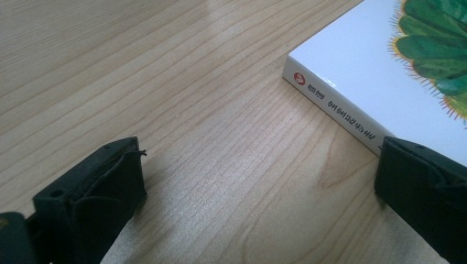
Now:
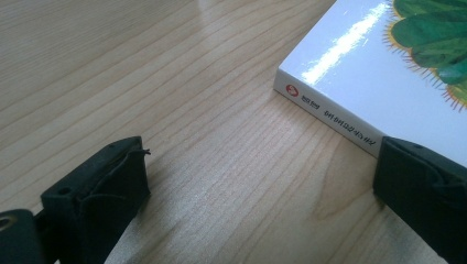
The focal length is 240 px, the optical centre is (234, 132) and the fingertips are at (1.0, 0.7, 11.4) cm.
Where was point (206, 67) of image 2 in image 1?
[215, 49]
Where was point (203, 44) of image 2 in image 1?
[211, 27]
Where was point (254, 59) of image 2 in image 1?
[261, 42]
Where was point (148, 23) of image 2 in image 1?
[157, 7]
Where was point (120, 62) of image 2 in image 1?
[131, 43]
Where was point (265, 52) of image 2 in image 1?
[272, 35]
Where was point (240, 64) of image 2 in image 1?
[247, 46]
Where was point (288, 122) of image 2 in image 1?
[292, 108]
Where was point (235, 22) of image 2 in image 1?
[241, 7]
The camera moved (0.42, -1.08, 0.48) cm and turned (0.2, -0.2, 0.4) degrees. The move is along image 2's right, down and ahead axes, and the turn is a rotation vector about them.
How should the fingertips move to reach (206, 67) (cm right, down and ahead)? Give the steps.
In image 1: (215, 49)
Lens distortion: small
Without the rotation = (215, 49) rotated by (-0.2, 0.2, -0.4) degrees = (215, 50)
Disparity in y = 50 - 67 = -17 px
Pixels from centre = 50 - 132 = -82 px
Depth = (focal length * move down - pixels from centre * move ahead) / disparity = (240 * (-1.08) - (-82) * 0.48) / (-17) = (-259.2 - (-39.36)) / (-17) = -219.84 / (-17) = 12.9 cm
Right of the camera = (x - centre x) * depth / focal length = (206 - 234) * 12.9 / 240 = -1.5 cm
Down from the camera = (y - centre y) * depth / focal length = (67 - 132) * 12.9 / 240 = -3.5 cm
From the fingertips = (right, down, depth) - fingertips = (-1.5, -3.5, 12.9) - (1.0, 0.7, 11.4) = (-2.5, -4.2, 1.5) cm
If I closed now, would that point be between the fingertips? no
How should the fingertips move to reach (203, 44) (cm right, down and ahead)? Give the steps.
In image 1: (211, 27)
Lens distortion: small
Without the rotation = (211, 27) rotated by (-0.2, 0.2, -0.4) degrees = (211, 28)
Disparity in y = 28 - 44 = -16 px
Pixels from centre = 28 - 132 = -104 px
Depth = (focal length * move down - pixels from centre * move ahead) / disparity = (240 * (-1.08) - (-104) * 0.48) / (-16) = (-259.2 - (-49.92)) / (-16) = -209.28 / (-16) = 13.1 cm
Right of the camera = (x - centre x) * depth / focal length = (203 - 234) * 13.1 / 240 = -1.7 cm
Down from the camera = (y - centre y) * depth / focal length = (44 - 132) * 13.1 / 240 = -4.8 cm
From the fingertips = (right, down, depth) - fingertips = (-1.7, -4.8, 13.1) - (1.0, 0.7, 11.4) = (-2.7, -5.5, 1.7) cm
If I closed now, would that point be between the fingertips? no
